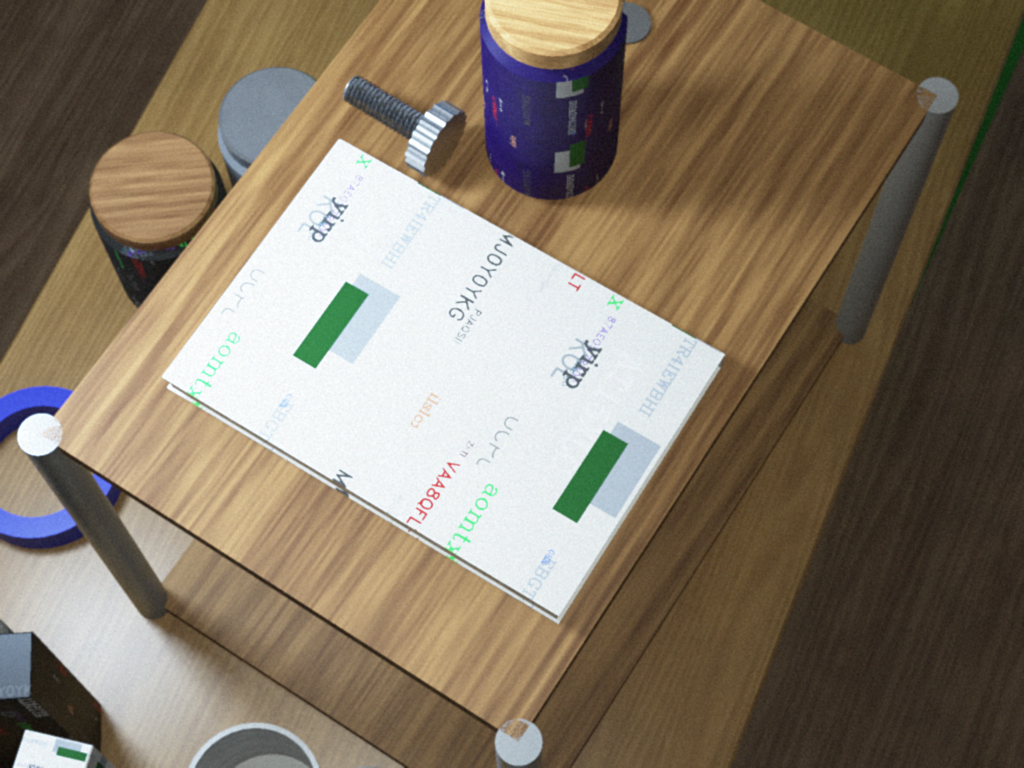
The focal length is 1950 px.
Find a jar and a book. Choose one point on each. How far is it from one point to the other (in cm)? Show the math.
Jar: pixel (151, 205), depth ≈ 120.7 cm
Book: pixel (446, 377), depth ≈ 94.6 cm
Difference across the image ≈ 21.9 cm
Depth difference = 120.7 - 94.6 = 26.1 cm
Straight-line distance = √(difference across the image² + depth difference²) = √(21.9² + 26.1²) = 34.1 cm
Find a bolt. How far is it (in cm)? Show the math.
Position in the image: (415, 126)
Edges: (346, 85), (453, 149)
Size in the image = √((453 - 346)² + (149 - 85)²) = 125 px
Physical size ≈ 6.4 cm
Distance from the camera = focal length × physical size / size in the image = 1950 × 6.4 / 125 = 99.8 cm
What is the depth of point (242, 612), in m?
1.22
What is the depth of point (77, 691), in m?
1.15
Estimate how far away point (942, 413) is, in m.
1.92
